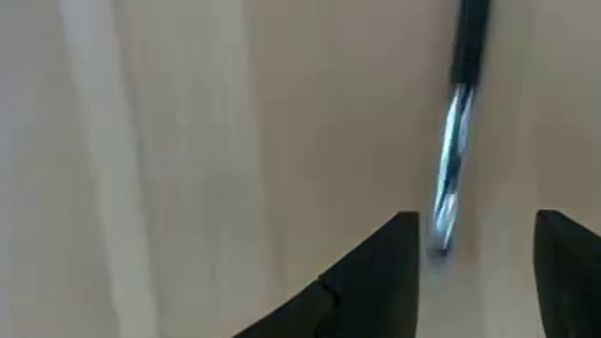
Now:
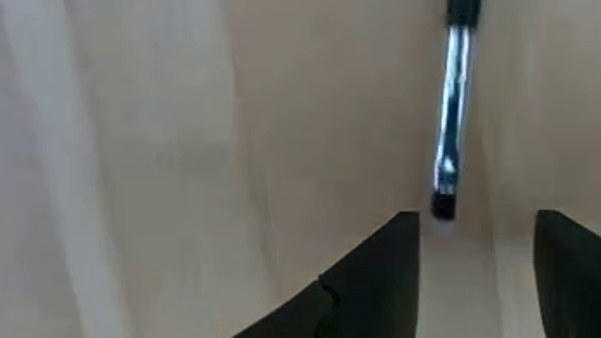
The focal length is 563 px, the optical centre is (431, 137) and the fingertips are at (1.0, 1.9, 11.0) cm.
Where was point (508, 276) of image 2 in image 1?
[496, 303]
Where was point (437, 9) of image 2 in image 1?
[441, 81]
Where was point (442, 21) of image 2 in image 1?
[446, 89]
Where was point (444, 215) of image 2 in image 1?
[443, 252]
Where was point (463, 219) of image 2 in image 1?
[458, 252]
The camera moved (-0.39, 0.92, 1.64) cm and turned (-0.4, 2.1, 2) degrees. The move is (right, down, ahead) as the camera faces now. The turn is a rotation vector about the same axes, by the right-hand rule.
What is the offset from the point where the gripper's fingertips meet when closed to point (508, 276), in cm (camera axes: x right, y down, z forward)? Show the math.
Same point in image 1: (496, 303)
Lens distortion: small
Without the rotation = (496, 303) rotated by (0.4, -2.1, -2) degrees = (481, 296)
Shift in x = 481 - 508 = -27 px
Pixels from centre = 481 - 431 = 50 px
Depth = (focal length * move right - pixels from centre * move ahead) / shift = (563 * (-0.39) - 50 * 1.64) / (-27) = (-219.57 - 82) / (-27) = -301.57 / (-27) = 11.2 cm
Right of the camera = (x - centre x) * depth / focal length = (508 - 431) * 11.2 / 563 = 1.5 cm
Down from the camera = (y - centre y) * depth / focal length = (276 - 137) * 11.2 / 563 = 2.8 cm
From the fingertips = (right, down, depth) - fingertips = (1.5, 2.8, 11.2) - (1.0, 1.9, 11.0) = (0.5, 0.9, 0.2) cm
Between the fingers? yes
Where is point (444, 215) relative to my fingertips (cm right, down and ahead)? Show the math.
Same point in image 1: (443, 252)
Lens distortion: small
Without the rotation = (443, 252) rotated by (0.4, -2.1, -2) degrees = (426, 248)
Shift in y = 248 - 215 = 33 px
Pixels from centre = 248 - 137 = 111 px
Depth = (focal length * move down - pixels from centre * move ahead) / shift = (563 * 0.92 - 111 * 1.64) / 33 = (517.96 - 182.04) / 33 = 335.92 / 33 = 10.2 cm
Right of the camera = (x - centre x) * depth / focal length = (444 - 431) * 10.2 / 563 = 0.2 cm
Down from the camera = (y - centre y) * depth / focal length = (215 - 137) * 10.2 / 563 = 1.4 cm
From the fingertips = (right, down, depth) - fingertips = (0.2, 1.4, 10.2) - (1.0, 1.9, 11.0) = (-0.8, -0.5, -0.8) cm
Between the fingers? yes
